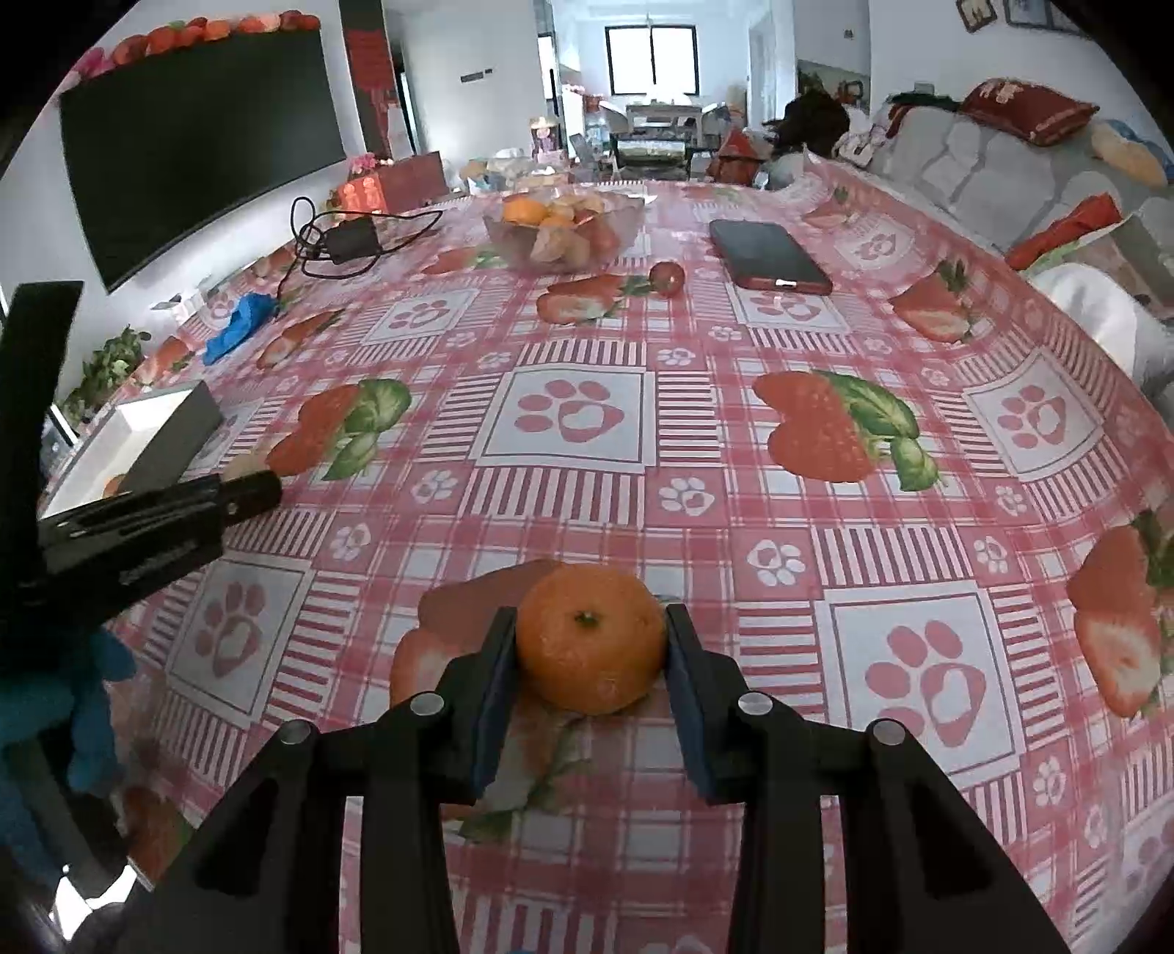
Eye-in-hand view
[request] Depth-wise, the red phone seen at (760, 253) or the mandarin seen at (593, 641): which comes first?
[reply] mandarin
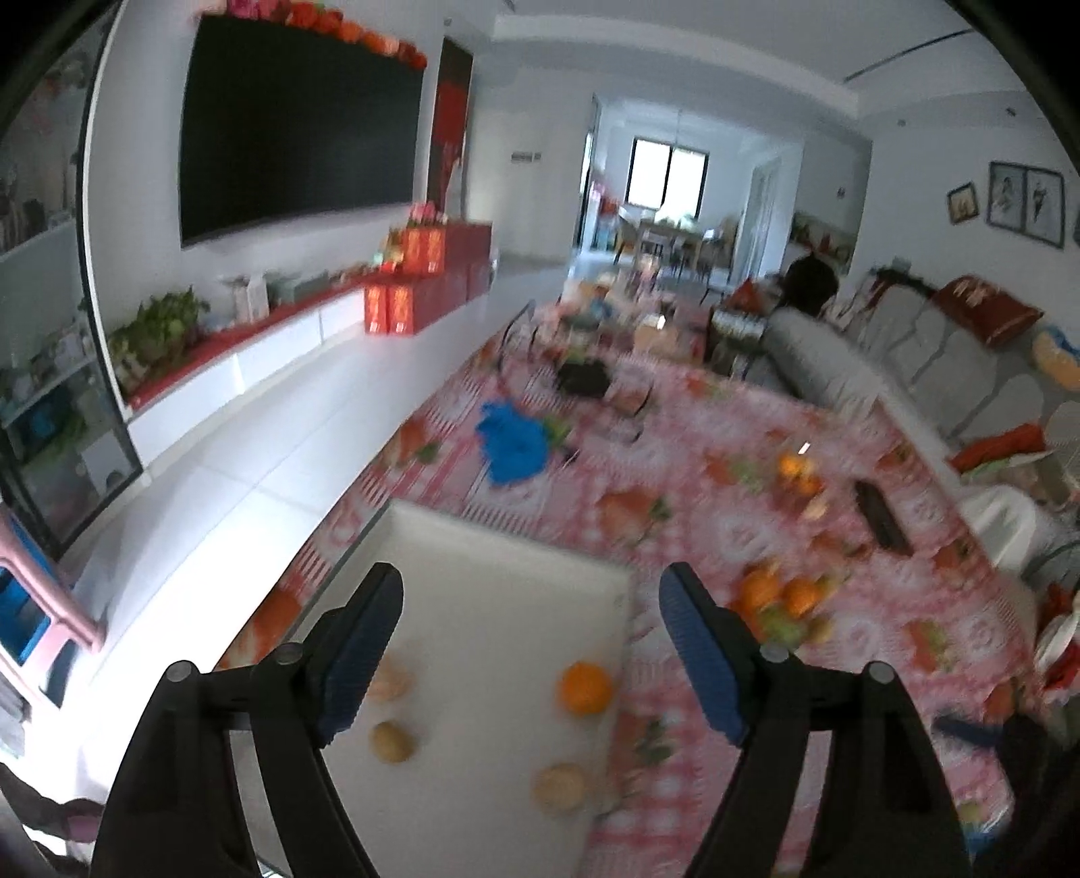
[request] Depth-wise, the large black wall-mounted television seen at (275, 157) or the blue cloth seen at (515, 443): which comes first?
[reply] blue cloth
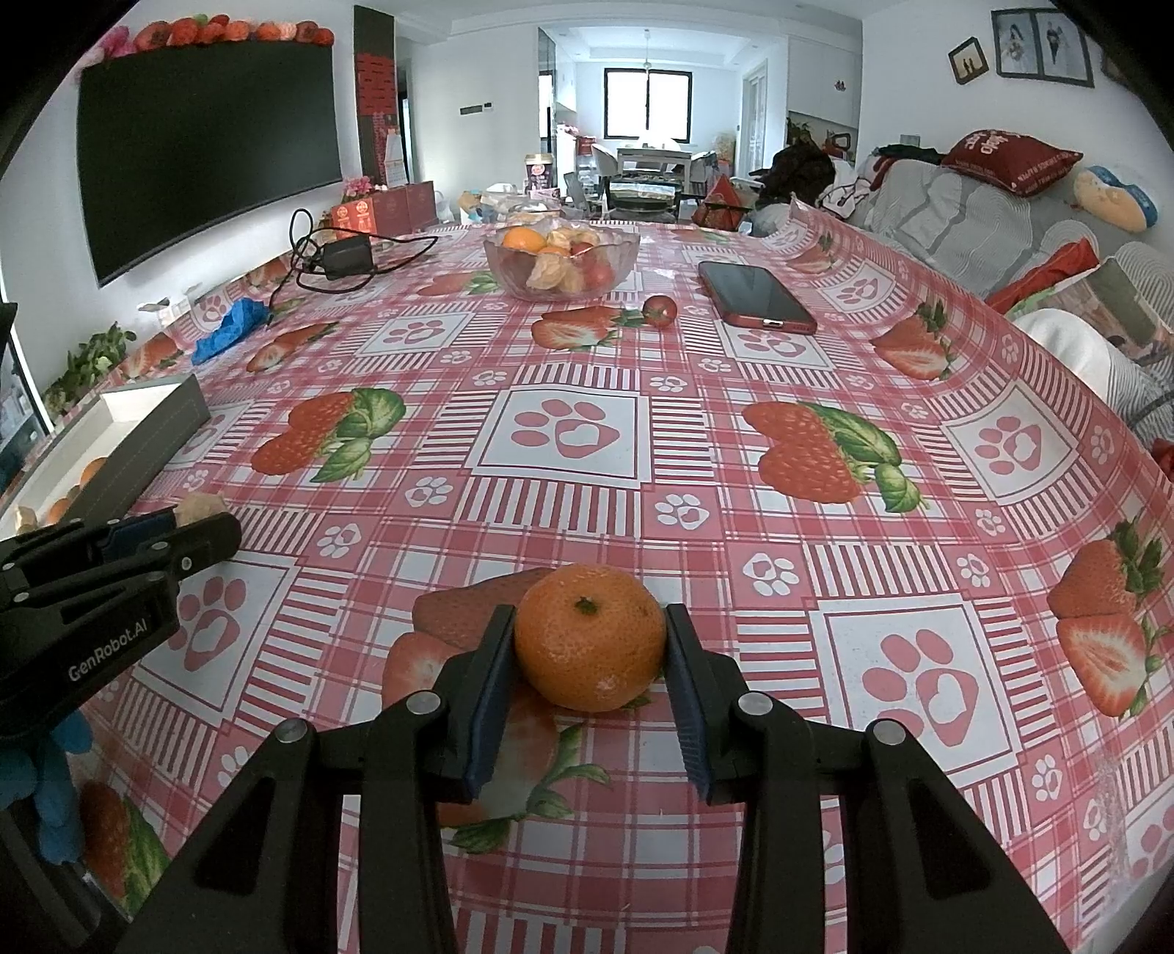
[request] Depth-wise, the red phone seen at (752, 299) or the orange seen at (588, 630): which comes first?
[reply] orange
